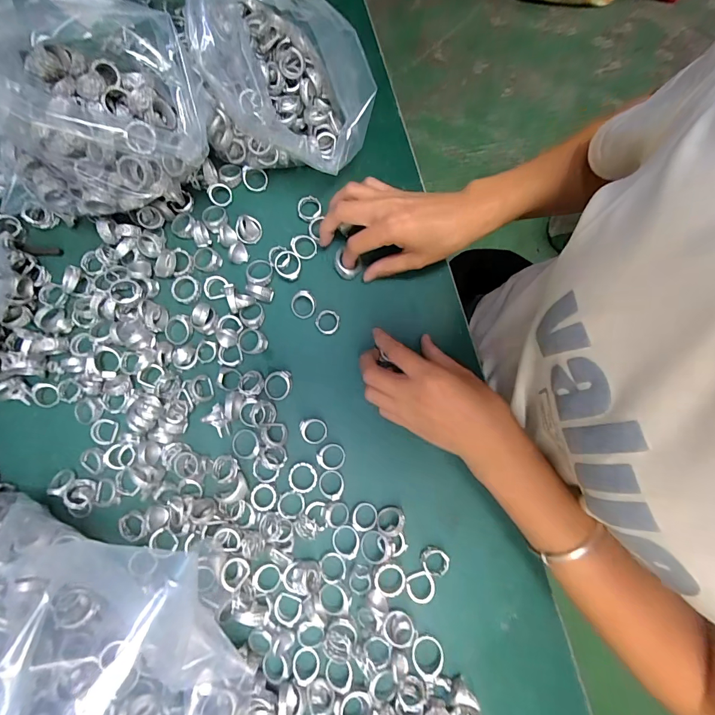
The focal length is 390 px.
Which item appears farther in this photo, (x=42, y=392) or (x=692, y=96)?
(x=42, y=392)

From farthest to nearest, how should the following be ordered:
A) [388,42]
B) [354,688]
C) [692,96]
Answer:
[388,42] > [354,688] > [692,96]

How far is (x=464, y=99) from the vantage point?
1.250 metres

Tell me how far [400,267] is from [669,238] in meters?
0.201

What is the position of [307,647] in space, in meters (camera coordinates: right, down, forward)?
(-0.043, 0.239, 0.339)

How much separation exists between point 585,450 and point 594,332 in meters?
0.068

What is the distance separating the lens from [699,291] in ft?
0.582

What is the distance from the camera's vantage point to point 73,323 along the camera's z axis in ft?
1.185

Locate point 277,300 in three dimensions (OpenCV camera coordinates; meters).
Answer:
(-0.080, -0.057, 0.370)

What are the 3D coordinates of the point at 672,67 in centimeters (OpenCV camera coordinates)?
(98.9, -92.0, 120.4)

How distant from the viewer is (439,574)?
0.345 meters

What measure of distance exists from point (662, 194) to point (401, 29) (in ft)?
4.737

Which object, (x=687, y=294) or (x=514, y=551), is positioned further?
(x=514, y=551)

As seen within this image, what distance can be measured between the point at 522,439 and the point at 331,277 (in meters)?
0.217

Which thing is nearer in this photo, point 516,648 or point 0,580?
point 0,580

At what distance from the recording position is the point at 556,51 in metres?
1.256

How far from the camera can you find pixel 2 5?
0.335 meters

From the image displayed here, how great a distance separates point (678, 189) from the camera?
0.183 m

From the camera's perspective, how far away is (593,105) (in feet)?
4.053

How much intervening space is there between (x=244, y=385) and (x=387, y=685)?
0.276m

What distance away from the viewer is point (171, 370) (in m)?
0.360

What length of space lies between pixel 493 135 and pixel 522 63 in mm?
261

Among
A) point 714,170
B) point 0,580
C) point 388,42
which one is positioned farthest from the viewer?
point 388,42
